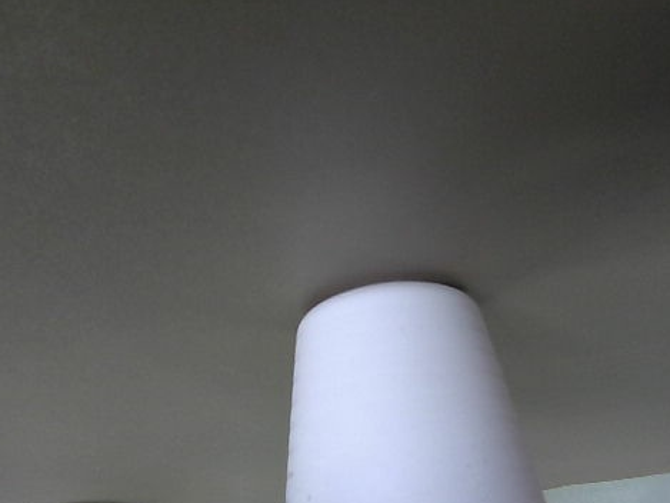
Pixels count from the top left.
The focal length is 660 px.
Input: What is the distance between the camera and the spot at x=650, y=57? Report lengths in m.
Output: 0.114 meters
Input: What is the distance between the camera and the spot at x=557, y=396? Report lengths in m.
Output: 0.345 meters
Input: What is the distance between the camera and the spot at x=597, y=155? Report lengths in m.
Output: 0.140 meters
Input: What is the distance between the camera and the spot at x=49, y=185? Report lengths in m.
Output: 0.134 meters
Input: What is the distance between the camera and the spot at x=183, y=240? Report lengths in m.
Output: 0.159 meters
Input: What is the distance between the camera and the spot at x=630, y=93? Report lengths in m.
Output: 0.123 meters
